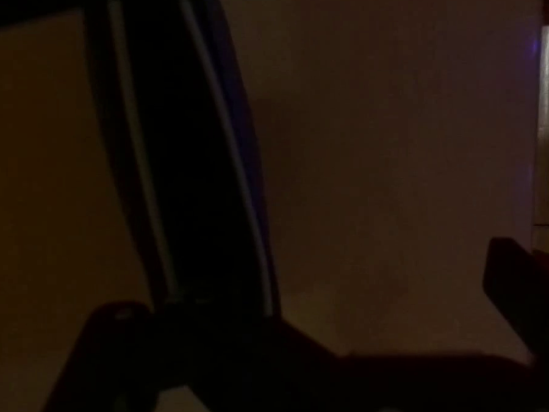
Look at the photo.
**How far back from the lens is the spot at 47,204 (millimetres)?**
The distance between the lens and the spot at 47,204 is 242 mm.

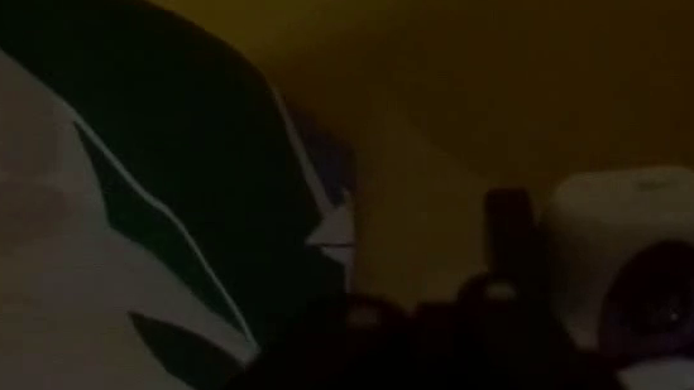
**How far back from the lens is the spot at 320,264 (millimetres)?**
The distance between the lens and the spot at 320,264 is 423 mm.

